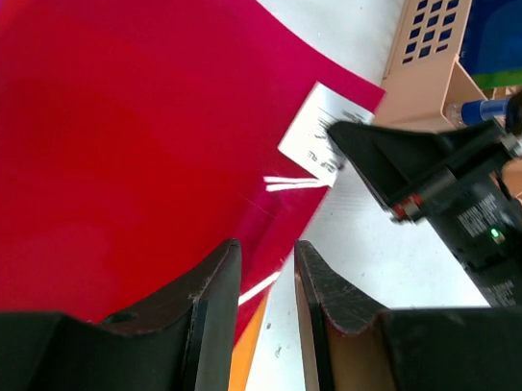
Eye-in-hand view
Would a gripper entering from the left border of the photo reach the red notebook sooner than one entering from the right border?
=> yes
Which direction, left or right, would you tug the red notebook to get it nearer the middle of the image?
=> right
